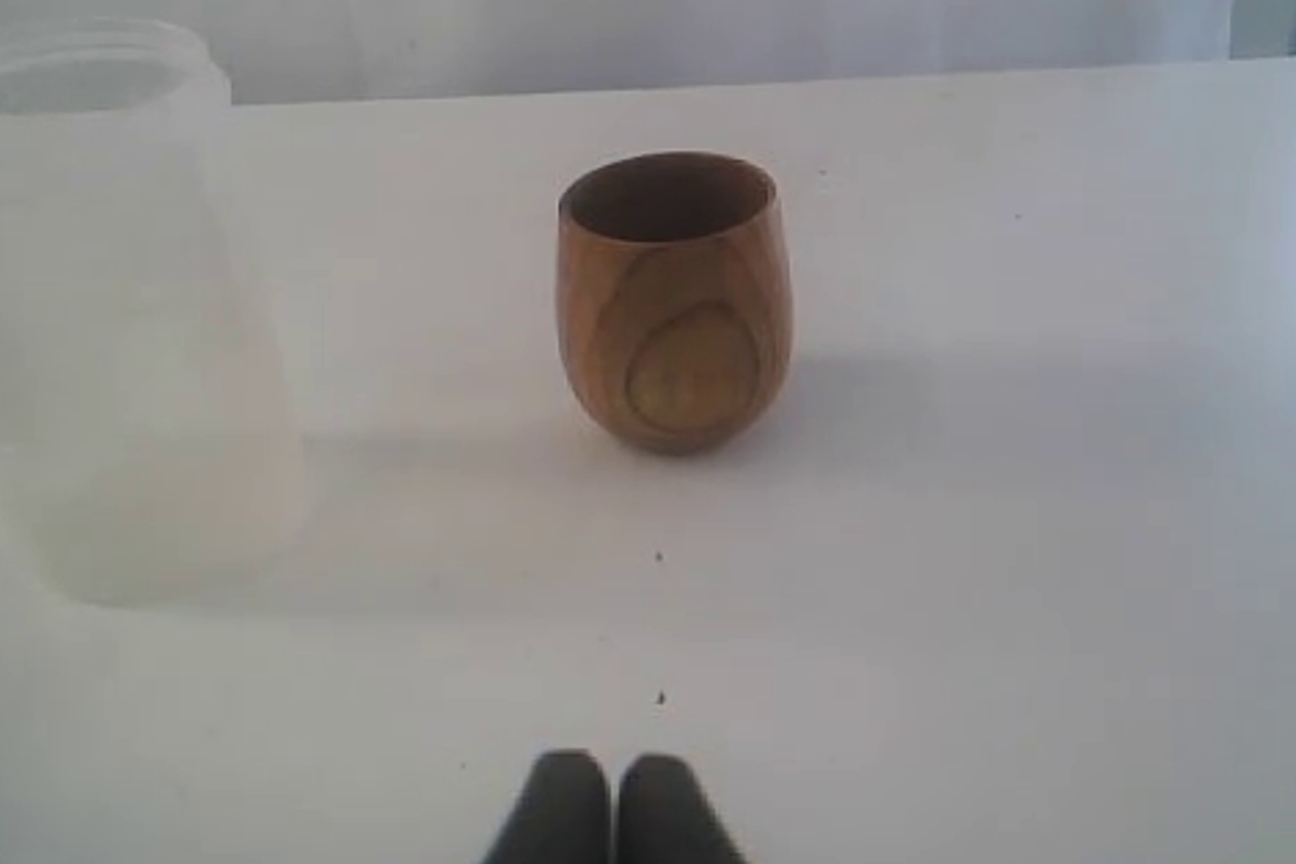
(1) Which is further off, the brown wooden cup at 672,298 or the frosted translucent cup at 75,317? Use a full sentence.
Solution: Out of the brown wooden cup at 672,298 and the frosted translucent cup at 75,317, the one further from the camera is the brown wooden cup.
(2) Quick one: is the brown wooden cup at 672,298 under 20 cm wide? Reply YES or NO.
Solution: YES
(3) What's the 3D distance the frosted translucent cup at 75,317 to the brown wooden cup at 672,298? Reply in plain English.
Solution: Straight-line distance, the frosted translucent cup at 75,317 to the brown wooden cup at 672,298: 172 mm.
